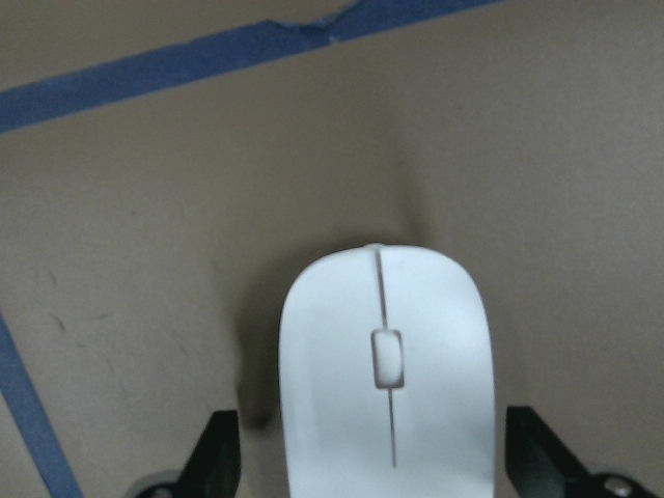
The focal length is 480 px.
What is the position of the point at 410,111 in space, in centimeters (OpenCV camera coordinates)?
(2.0, -3.7, 13.3)

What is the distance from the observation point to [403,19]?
5.01 inches

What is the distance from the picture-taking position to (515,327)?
149 mm

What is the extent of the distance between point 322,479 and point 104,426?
72mm

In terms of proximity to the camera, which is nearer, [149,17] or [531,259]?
[149,17]

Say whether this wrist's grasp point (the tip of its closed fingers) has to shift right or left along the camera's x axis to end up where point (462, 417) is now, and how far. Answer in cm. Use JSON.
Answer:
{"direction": "right", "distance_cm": 2.3}

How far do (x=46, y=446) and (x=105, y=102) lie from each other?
10.9 centimetres

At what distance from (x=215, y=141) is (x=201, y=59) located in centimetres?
2.1

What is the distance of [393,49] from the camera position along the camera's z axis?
0.129m

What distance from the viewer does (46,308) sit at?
0.140 meters

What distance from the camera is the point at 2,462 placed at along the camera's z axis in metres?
0.151

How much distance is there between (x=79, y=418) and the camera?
14.9cm

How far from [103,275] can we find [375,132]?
0.088 m

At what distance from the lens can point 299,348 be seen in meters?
0.126

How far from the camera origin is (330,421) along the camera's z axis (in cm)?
12.7

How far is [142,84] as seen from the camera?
127 millimetres

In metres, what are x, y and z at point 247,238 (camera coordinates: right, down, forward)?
(-0.026, -0.002, 0.139)

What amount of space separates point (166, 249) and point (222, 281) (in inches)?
0.72

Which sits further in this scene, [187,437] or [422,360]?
[187,437]

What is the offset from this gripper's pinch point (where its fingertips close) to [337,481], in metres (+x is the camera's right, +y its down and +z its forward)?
(-0.011, 0.005, -0.028)

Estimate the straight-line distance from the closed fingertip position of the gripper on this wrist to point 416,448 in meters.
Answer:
0.032

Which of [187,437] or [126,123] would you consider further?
[187,437]

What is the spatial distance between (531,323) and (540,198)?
0.039 metres

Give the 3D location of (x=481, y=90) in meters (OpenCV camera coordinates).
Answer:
(0.040, -0.043, 0.133)
